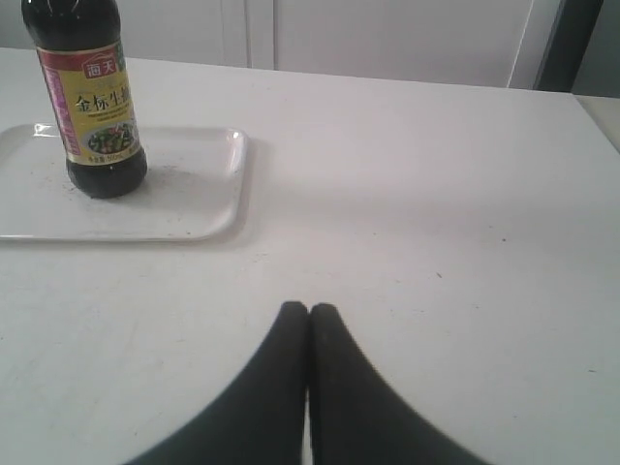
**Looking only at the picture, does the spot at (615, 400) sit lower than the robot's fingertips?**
Yes

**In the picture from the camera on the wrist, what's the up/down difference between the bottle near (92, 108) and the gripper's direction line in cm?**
1.6 cm up

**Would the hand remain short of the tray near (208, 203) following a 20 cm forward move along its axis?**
Yes

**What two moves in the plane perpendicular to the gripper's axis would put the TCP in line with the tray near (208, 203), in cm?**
8.6 cm left, 7.2 cm down

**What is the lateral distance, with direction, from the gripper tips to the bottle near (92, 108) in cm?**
16.7 cm left

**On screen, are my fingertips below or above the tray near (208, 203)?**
Below

